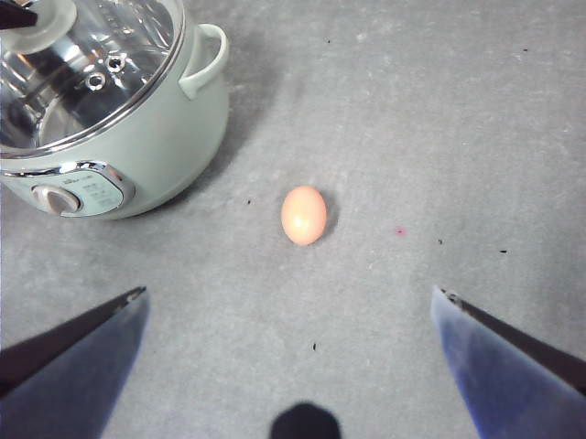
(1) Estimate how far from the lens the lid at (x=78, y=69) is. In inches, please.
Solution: 17.3 inches
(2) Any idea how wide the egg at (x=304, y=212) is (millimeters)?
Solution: 42 millimeters
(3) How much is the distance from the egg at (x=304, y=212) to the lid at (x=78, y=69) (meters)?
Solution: 0.292 meters
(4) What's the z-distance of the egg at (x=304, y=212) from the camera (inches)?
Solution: 14.7 inches
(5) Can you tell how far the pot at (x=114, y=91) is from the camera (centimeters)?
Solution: 45.4 centimeters
